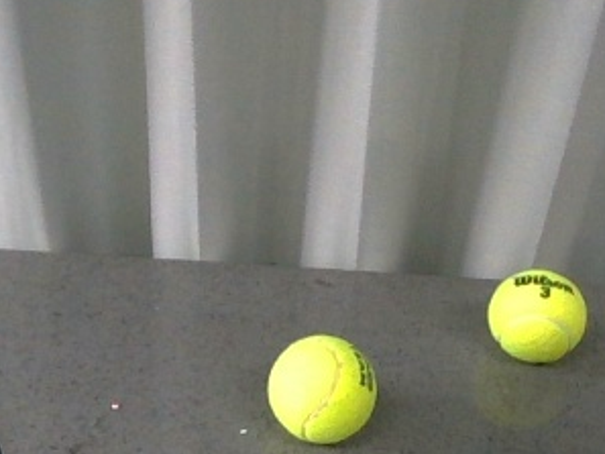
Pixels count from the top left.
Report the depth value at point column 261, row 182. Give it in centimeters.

69.6 centimeters.

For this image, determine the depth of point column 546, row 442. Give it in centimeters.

53.0 centimeters.

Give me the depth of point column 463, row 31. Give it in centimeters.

64.0 centimeters.

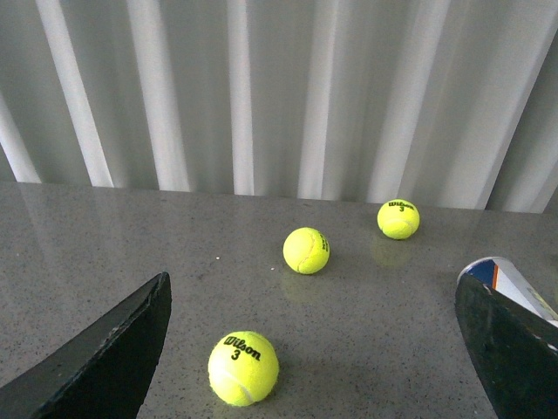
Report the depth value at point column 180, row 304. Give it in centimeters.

45.0 centimeters.

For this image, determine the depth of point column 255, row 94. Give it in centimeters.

59.7 centimeters.

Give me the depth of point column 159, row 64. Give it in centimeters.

57.4 centimeters.

